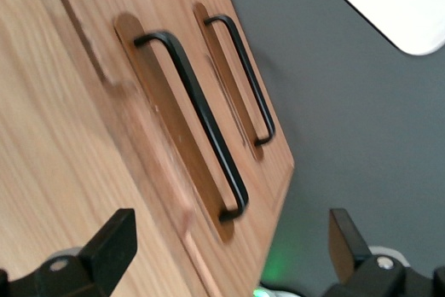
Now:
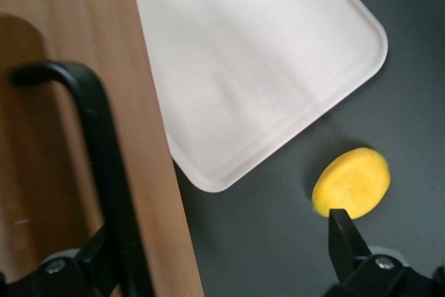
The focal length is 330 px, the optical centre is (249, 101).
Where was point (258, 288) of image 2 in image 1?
out of view
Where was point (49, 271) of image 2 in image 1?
on the gripper
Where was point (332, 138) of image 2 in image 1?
out of view
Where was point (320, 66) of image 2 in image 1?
out of view
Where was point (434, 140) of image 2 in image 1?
out of view
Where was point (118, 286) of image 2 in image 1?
on the gripper
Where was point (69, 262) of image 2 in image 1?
on the gripper
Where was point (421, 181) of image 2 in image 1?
out of view
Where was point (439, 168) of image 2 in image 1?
out of view
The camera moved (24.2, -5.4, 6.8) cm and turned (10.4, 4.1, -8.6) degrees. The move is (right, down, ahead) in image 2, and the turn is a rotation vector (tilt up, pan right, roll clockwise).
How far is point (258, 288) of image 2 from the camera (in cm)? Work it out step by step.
Same point in image 1: out of view, so can't triangulate
Depth by eye ≈ 40.0 cm
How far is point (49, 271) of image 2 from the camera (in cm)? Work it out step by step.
Same point in image 1: it moves with the camera, so can't triangulate
Depth by eye ≈ 9.5 cm
